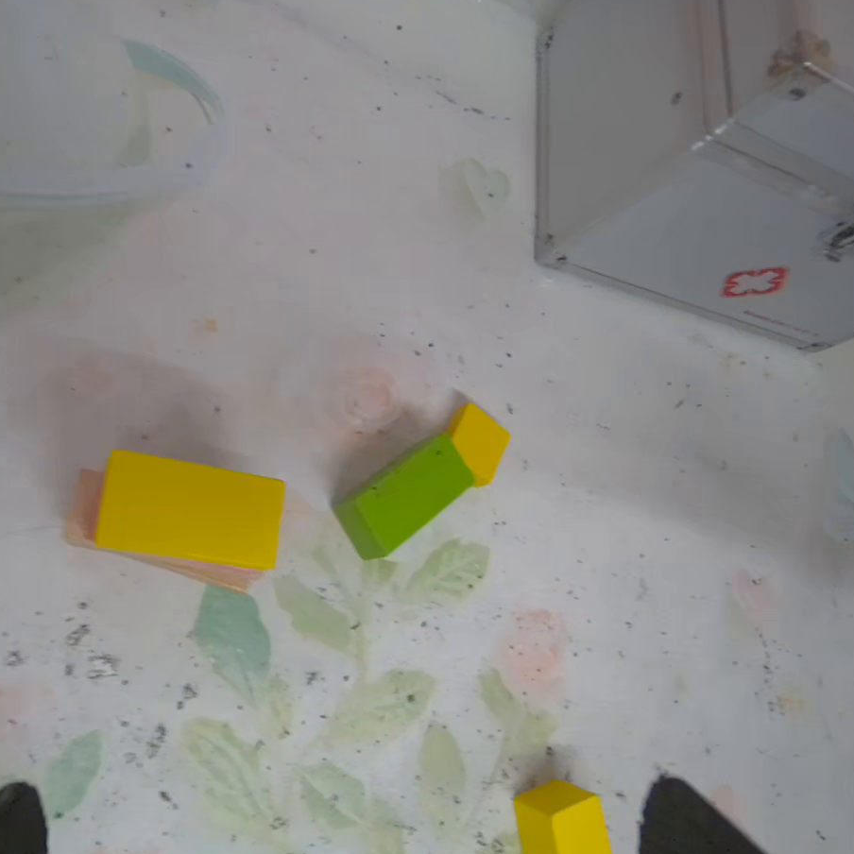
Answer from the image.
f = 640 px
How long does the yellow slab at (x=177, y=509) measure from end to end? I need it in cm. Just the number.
5.9
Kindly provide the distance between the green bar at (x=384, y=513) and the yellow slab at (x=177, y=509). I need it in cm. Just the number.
10.8
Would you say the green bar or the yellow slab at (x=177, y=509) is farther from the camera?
green bar
